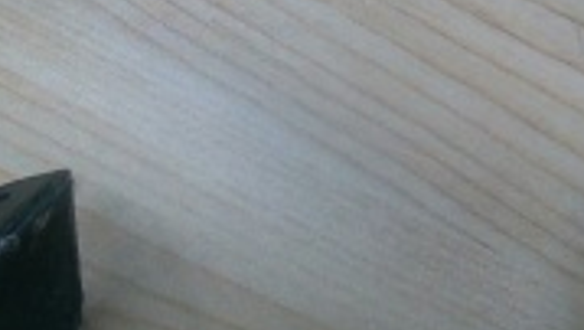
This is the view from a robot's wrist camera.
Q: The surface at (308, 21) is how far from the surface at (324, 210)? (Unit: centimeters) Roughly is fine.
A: 4 centimeters.
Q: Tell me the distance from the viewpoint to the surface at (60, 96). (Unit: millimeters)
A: 120 millimeters.
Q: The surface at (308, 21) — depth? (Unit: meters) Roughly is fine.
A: 0.13 meters.
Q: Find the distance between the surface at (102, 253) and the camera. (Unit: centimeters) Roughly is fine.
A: 11 centimeters.
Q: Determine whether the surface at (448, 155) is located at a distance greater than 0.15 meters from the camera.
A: No.
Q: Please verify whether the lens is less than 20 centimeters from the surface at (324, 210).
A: Yes.
